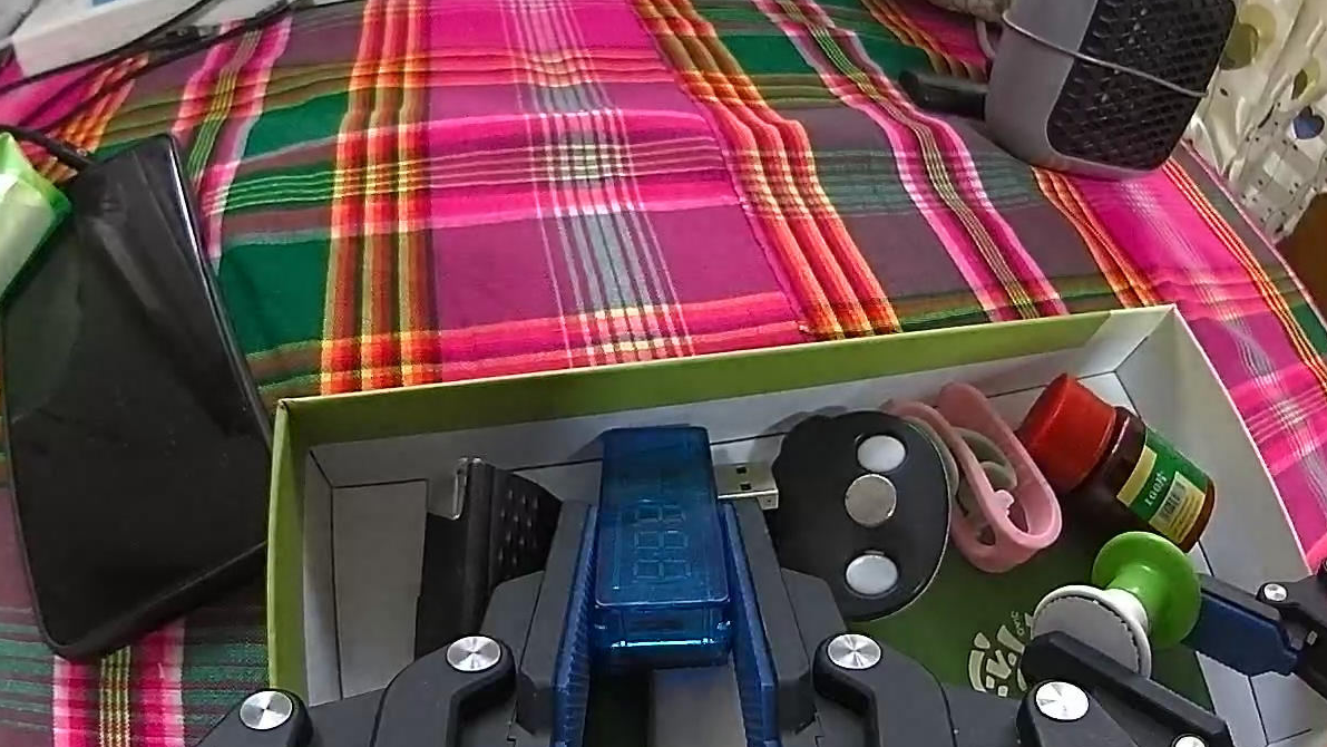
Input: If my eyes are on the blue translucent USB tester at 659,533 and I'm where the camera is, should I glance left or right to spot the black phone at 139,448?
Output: left
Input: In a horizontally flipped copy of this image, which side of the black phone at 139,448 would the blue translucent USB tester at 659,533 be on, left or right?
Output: left
